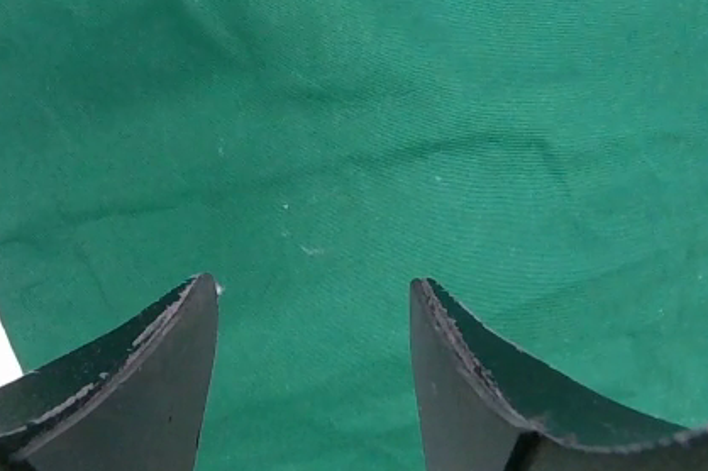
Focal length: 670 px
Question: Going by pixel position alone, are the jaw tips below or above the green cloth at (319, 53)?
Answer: Below

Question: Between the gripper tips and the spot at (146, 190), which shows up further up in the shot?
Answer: The spot at (146, 190)

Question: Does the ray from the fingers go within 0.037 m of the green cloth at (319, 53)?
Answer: Yes

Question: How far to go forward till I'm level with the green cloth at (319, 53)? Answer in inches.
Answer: Approximately 4.2 in

